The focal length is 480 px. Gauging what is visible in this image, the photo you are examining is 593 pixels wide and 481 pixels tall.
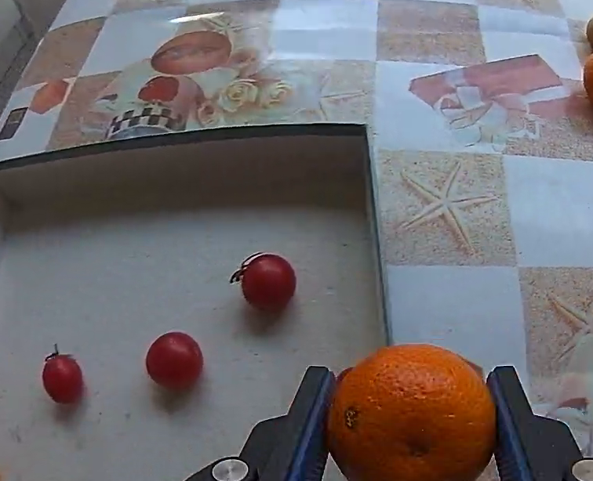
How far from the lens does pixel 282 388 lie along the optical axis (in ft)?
0.616

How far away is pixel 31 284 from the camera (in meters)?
0.223

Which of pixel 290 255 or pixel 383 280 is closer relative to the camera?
pixel 383 280

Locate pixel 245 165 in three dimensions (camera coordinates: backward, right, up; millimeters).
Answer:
(-224, -24, 35)

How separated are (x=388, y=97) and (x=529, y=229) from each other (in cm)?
10.4

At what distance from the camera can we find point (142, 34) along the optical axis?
29.9 centimetres

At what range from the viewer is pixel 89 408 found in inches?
7.54

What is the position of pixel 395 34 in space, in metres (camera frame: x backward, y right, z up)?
(-0.273, 0.056, 0.126)

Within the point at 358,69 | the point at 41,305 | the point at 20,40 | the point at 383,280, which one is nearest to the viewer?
the point at 383,280

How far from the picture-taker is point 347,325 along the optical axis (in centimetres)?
19.7

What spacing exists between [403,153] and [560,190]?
0.083 meters

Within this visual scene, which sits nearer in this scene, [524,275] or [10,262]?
[524,275]

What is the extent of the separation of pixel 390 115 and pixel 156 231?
13.2cm

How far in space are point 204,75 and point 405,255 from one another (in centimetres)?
16.0

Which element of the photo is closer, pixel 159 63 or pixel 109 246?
pixel 109 246

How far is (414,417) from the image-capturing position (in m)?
0.090

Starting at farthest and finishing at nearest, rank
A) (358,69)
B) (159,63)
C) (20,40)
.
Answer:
(20,40), (159,63), (358,69)

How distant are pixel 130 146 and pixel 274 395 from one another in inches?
5.08

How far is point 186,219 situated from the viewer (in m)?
0.227

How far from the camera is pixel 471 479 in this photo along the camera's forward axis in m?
0.089

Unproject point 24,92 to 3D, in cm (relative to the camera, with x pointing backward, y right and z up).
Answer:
(-29.4, -19.9, 10.2)

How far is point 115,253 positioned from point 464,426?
0.184 m

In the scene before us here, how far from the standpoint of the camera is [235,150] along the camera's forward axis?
0.218 metres
